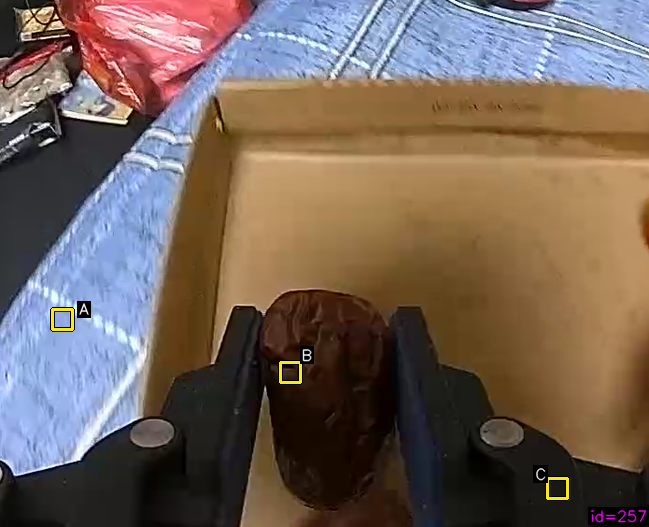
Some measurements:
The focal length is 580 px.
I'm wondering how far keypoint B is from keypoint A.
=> about 13 cm
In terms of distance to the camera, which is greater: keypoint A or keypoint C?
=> keypoint A
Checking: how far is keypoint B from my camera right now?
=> about 11 cm
